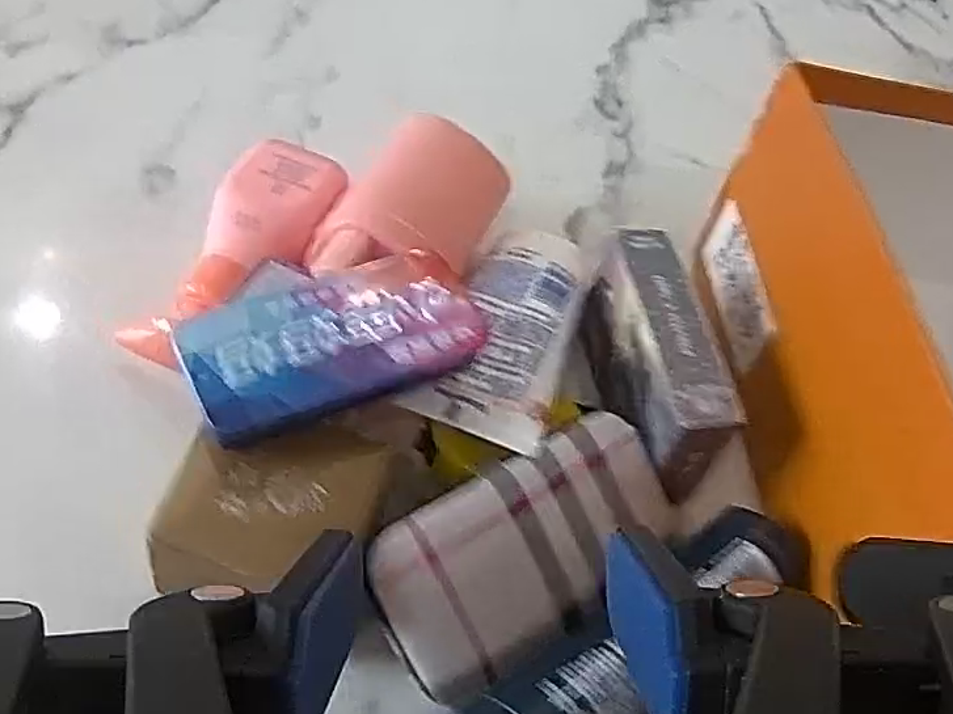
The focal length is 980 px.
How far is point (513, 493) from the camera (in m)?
0.30
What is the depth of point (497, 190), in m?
0.39
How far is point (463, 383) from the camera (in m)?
0.33
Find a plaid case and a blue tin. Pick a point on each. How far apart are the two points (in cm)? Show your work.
Plaid case: pixel (507, 558), depth: about 29.8 cm
Blue tin: pixel (337, 349), depth: about 30.0 cm
Difference in the image plane: about 8.4 cm
Depth difference = 30.0 - 29.8 = 0.2 cm
Total distance = sqrt(difference in the image plane^2 + depth difference^2) = sqrt(8.4^2 + 0.2^2) = 8.4 cm
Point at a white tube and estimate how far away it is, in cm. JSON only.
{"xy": [521, 322], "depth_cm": 35.4}
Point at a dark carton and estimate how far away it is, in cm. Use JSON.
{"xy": [665, 349], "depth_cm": 33.3}
